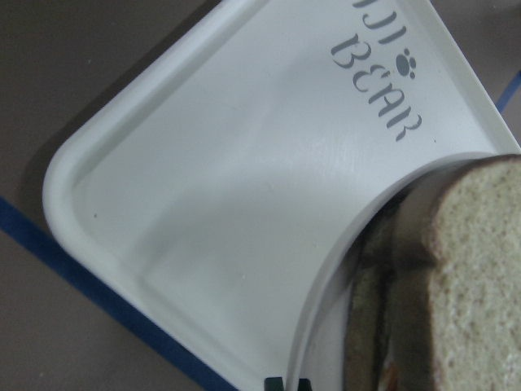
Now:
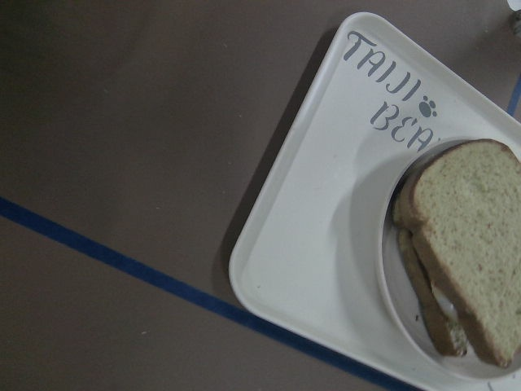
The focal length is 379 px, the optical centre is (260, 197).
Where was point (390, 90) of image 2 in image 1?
[367, 22]
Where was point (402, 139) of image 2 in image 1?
[365, 90]
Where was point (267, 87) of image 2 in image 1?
out of view
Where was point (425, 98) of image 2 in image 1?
[406, 51]
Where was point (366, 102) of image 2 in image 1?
[332, 23]
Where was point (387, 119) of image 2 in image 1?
[354, 57]
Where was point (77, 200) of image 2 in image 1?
out of view
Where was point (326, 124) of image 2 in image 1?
[270, 28]
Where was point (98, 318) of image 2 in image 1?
out of view
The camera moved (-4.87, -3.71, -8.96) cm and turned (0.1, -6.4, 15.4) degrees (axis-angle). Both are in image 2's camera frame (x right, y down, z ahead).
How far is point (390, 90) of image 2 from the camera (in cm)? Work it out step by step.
Match in image 1: (367, 22)
Lens distortion: small
Corrected for the turn = (367, 22) rotated by (-0.1, 6.4, -15.4) degrees = (361, -11)
Shift in y = -11 - 90 = -101 px
Pixels from centre = -11 - 197 = -208 px
Depth = (focal length * move down - pixels from centre * move ahead) / shift = (379 * (-3.71) - (-208) * (-8.96)) / (-101) = (-1406.09 - 1863.68) / (-101) = -3269.77 / (-101) = 32.4 cm
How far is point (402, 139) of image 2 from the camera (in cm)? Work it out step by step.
Match in image 1: (365, 90)
Lens distortion: small
Corrected for the turn = (365, 90) rotated by (-0.1, 6.4, -15.4) degrees = (378, 57)
Shift in y = 57 - 139 = -82 px
Pixels from centre = 57 - 197 = -140 px
Depth = (focal length * move down - pixels from centre * move ahead) / shift = (379 * (-3.71) - (-140) * (-8.96)) / (-82) = (-1406.09 - 1254.4) / (-82) = -2660.49 / (-82) = 32.4 cm
